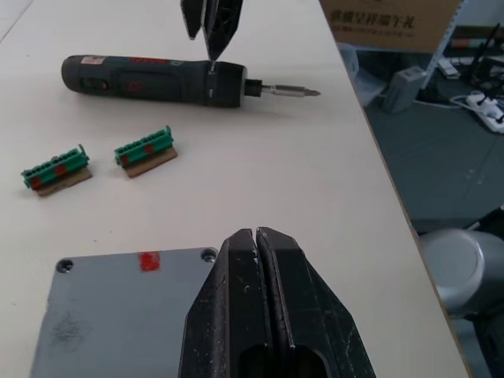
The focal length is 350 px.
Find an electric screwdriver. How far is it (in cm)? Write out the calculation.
Location: (220, 84)
Endpoints: (62, 72), (316, 91)
Apparent span = sqrt((316 - 62)^2 + (91 - 72)^2) = 255 px
Real span ≈ 22.6 cm
Distance from the camera = focal length * real span / apparent span = 350 * 22.6 / 255 = 31.0 cm
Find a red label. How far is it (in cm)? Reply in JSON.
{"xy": [134, 59], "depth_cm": 30.0}
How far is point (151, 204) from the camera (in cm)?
24.6
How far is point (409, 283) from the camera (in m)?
0.210
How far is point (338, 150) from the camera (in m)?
0.278
